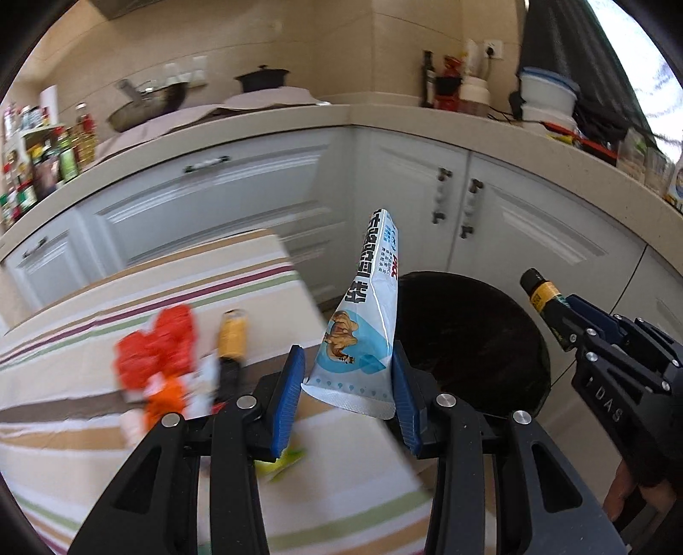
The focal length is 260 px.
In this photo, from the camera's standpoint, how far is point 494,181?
1.219 feet

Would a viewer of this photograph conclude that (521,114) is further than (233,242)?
Yes

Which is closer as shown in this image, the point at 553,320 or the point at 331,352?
the point at 331,352

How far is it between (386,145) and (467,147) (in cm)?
25.3

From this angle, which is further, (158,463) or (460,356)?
(460,356)

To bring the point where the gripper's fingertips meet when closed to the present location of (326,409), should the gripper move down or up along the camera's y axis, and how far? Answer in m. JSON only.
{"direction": "down", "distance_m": 0.052}

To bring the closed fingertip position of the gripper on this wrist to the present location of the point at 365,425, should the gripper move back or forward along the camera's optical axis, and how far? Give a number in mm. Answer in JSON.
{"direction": "forward", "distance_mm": 30}

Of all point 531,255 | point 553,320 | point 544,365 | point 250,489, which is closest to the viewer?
point 250,489

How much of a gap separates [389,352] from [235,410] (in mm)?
66

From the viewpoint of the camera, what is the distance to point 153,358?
6.12 inches

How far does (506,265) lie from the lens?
1.343ft

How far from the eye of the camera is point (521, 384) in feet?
0.969

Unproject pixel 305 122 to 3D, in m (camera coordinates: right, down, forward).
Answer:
(-0.103, -0.426, 0.576)

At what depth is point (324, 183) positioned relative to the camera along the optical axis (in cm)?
73.1

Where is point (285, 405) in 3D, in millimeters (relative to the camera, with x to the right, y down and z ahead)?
(-20, 41, 82)

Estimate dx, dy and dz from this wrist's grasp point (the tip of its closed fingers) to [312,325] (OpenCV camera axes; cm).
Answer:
(-3.0, 0.0, 10.3)

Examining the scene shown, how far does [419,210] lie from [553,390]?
1.612 feet

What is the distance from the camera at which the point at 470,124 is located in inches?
13.18

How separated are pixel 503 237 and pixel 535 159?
0.163 m

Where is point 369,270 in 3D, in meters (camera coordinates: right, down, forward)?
(0.011, -0.007, 0.119)

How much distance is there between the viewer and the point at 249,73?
24.23 inches

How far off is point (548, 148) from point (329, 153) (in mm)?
579

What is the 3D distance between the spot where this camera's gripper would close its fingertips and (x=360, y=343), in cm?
2.5

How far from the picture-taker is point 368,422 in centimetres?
16.3

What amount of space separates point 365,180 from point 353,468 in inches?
28.72

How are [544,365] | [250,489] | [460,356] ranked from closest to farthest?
[250,489] < [544,365] < [460,356]

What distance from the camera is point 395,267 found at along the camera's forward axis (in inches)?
5.07
